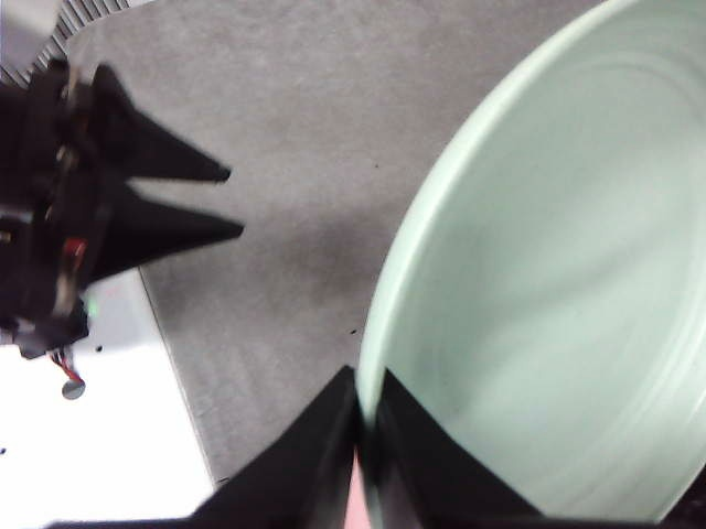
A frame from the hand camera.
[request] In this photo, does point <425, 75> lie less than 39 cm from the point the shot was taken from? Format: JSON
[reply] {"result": false}
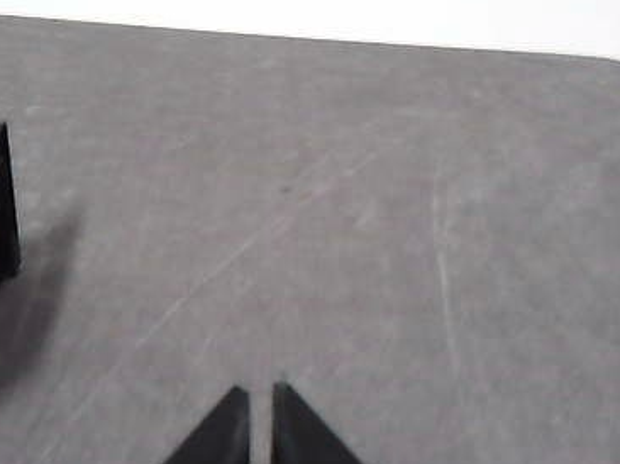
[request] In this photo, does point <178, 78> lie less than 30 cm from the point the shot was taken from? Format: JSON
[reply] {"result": false}
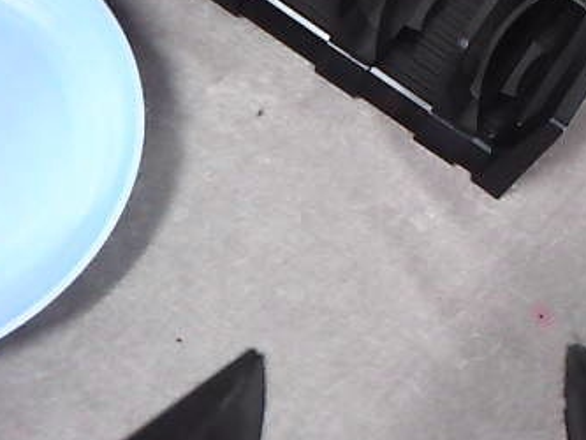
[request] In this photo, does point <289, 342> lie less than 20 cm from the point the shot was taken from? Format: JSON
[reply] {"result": false}
